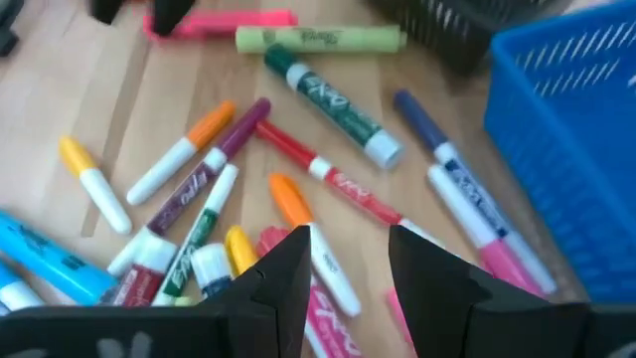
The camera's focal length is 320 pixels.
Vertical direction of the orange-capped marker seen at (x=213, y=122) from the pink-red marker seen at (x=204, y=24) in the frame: down
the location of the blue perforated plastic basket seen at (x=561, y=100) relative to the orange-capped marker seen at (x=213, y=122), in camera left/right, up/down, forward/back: 22.0 cm to the right, 1.2 cm up and 1.1 cm back
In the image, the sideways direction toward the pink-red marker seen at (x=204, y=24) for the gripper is left.
